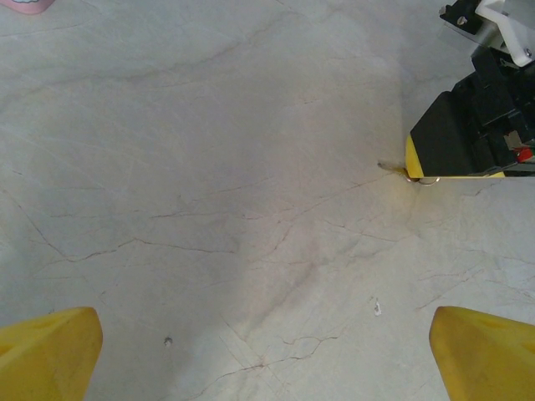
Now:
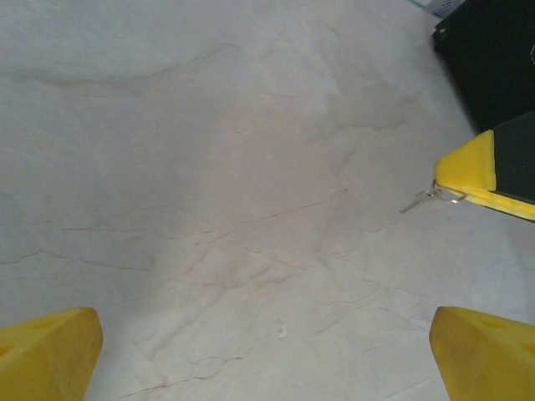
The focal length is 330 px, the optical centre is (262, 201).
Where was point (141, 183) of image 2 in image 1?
[217, 165]
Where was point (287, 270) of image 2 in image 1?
[377, 243]
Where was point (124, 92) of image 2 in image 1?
[190, 77]
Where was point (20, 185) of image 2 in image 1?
[109, 179]
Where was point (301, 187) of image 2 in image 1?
[382, 153]
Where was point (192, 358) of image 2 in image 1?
[286, 338]
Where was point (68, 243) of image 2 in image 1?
[157, 230]
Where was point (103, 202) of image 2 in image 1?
[183, 188]
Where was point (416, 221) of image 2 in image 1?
[525, 179]
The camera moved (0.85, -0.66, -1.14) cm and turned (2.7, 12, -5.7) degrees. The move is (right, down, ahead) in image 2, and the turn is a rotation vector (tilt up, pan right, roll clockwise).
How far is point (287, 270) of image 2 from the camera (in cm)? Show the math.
Same point in image 1: (377, 243)
Lens distortion: small
Without the rotation = (377, 243) rotated by (-2.7, -12, 5.7) degrees = (299, 264)
Shift in x = 299 − 287 = 12 px
Pixels from centre = 299 − 262 = 37 px
Depth = (focal length × move right − pixels from centre × move ahead) / shift = (330 × 0.85 − 37 × (-1.14)) / 12 = (280.5 − (-42.18)) / 12 = 322.68 / 12 = 26.9 cm
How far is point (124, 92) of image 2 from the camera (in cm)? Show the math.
Same point in image 1: (190, 77)
Lens distortion: small
Without the rotation = (190, 77) rotated by (-2.7, -12, 5.7) degrees = (128, 77)
Shift in y = 77 − 92 = -15 px
Pixels from centre = 77 − 201 = -124 px
Depth = (focal length × move down − pixels from centre × move ahead) / shift = (330 × (-0.66) − (-124) × (-1.14)) / (-15) = (-217.8 − 141.36) / (-15) = -359.16 / (-15) = 23.9 cm
